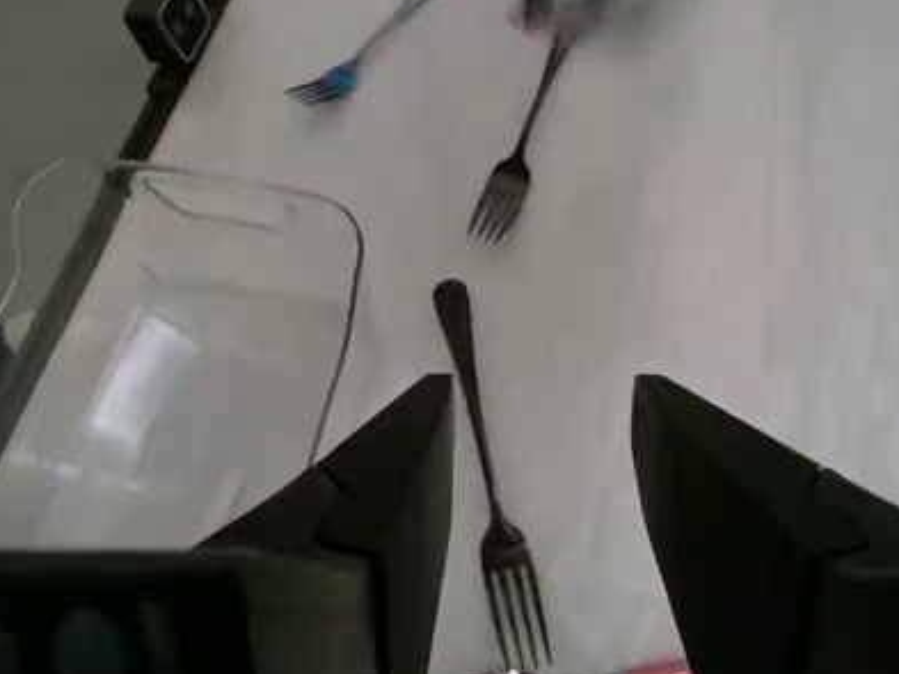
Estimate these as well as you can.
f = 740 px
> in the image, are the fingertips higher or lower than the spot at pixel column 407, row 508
In the image, the fingertips appear higher than the spot at pixel column 407, row 508.
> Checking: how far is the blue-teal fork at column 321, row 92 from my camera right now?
The camera is separated from the blue-teal fork at column 321, row 92 by 0.502 m.
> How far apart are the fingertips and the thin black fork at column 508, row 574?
Measured from the fingertips, the thin black fork at column 508, row 574 is 0.283 m away.
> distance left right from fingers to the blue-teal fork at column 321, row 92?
Taken left-right from the claw, the blue-teal fork at column 321, row 92 is located 0.120 m to the left.
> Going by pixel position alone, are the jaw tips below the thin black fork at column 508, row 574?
No.
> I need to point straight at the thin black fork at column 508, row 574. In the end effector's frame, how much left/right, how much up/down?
In the tool frame, pointing the fingers straight at the thin black fork at column 508, row 574 calls for a shift of 0.003 m to the right and 0.207 m down.
